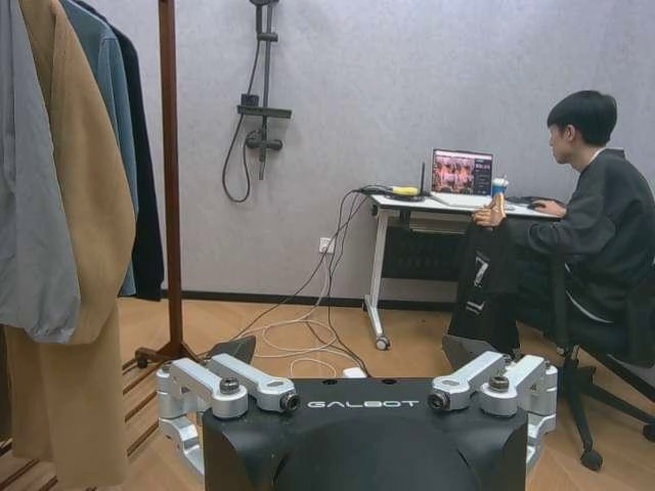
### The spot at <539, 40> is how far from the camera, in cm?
220.3 centimetres.

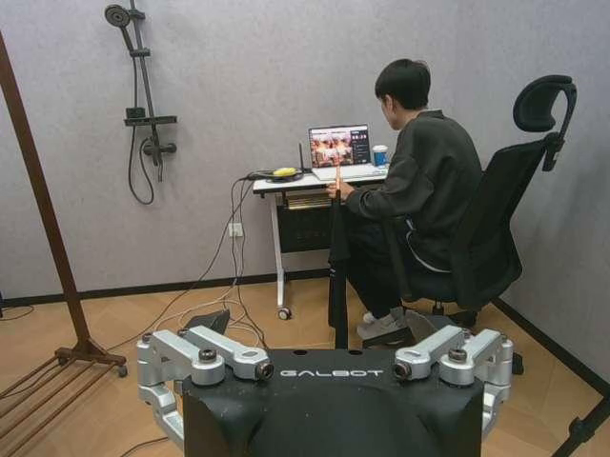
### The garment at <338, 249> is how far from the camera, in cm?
143.1 centimetres.

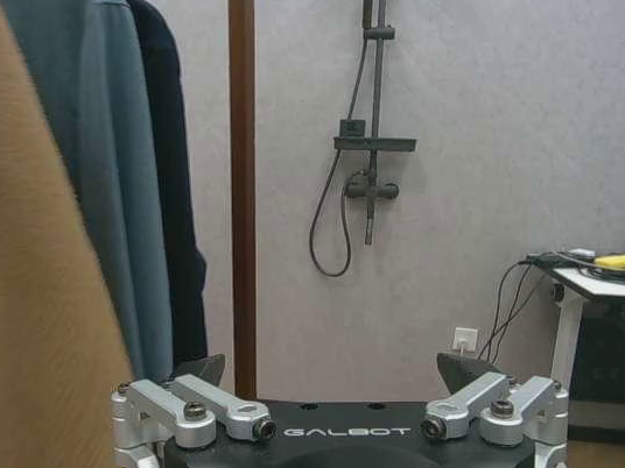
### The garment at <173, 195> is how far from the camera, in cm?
42.8 centimetres.

